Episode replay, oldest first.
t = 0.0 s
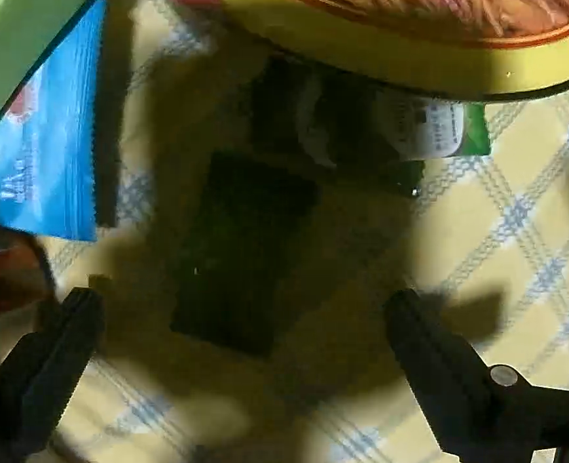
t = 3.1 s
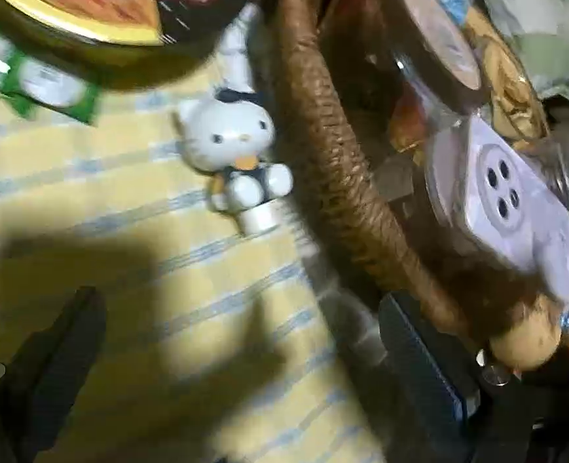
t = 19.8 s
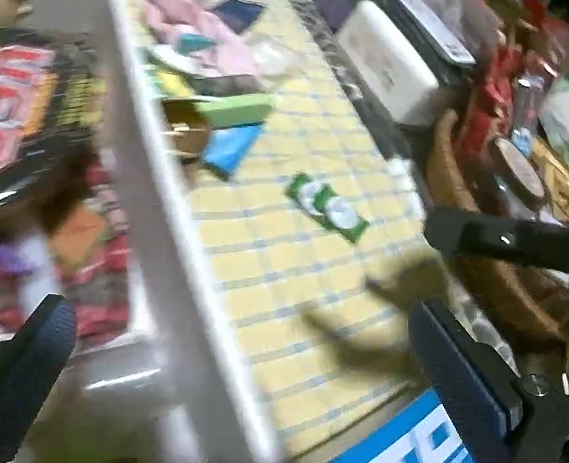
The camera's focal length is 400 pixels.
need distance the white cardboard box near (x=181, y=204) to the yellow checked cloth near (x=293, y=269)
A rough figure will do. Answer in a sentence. The estimated distance from the yellow checked cloth near (x=293, y=269) to the white cardboard box near (x=181, y=204) is 0.15 meters.
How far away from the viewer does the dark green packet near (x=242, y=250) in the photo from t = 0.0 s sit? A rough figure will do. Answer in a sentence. The dark green packet near (x=242, y=250) in the photo from t = 0.0 s lies at roughly 0.14 meters from the camera.
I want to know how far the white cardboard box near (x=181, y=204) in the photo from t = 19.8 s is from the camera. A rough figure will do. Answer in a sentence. From where the picture was taken, the white cardboard box near (x=181, y=204) in the photo from t = 19.8 s is about 0.19 meters away.
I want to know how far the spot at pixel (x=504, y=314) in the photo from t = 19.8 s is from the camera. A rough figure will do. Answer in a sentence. The z-distance from the camera to the spot at pixel (x=504, y=314) in the photo from t = 19.8 s is 0.37 meters.
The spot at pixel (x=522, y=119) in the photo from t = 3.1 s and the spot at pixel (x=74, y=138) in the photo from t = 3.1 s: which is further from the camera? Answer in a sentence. When the spot at pixel (x=522, y=119) in the photo from t = 3.1 s and the spot at pixel (x=74, y=138) in the photo from t = 3.1 s are compared by camera distance, the farther is the spot at pixel (x=522, y=119) in the photo from t = 3.1 s.
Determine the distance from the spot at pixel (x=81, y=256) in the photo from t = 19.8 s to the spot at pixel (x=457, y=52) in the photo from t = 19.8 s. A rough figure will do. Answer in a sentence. As the crow flies, the spot at pixel (x=81, y=256) in the photo from t = 19.8 s to the spot at pixel (x=457, y=52) in the photo from t = 19.8 s is 0.45 meters.
